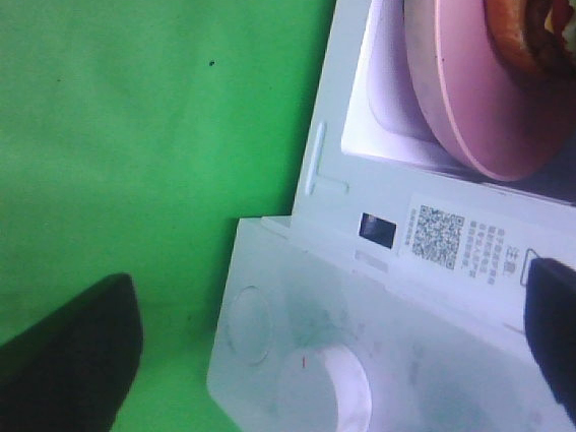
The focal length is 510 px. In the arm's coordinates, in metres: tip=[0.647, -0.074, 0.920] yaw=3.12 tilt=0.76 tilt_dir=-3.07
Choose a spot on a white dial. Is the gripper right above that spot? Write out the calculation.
White dial: at (322, 392)
Going straight down, the gripper lands at: (97, 173)
Gap right in the picture ≈ 0.030 m
Gap up in the picture ≈ -0.064 m
Picture right, in the arm's axes = (cos(yaw), sin(yaw)) = (cos(3.12), sin(3.12)) = (-1.000, 0.022)
Picture up, in the arm's axes = (-sin(yaw), cos(yaw)) = (-0.022, -1.000)
Move = gap right × picture right + gap up × picture up = 0.030 × (-1.000, 0.022) + (-0.064) × (-0.022, -1.000) = (-0.029, 0.065) m
Goal = tip + move = (0.647, -0.074) + (-0.029, 0.065) = (0.618, -0.009) m
Distance to move = √((-0.029)² + 0.065²) = 0.071 m
Lined up (within 0.02 m)? 0.071 ≥ 0.02, so no
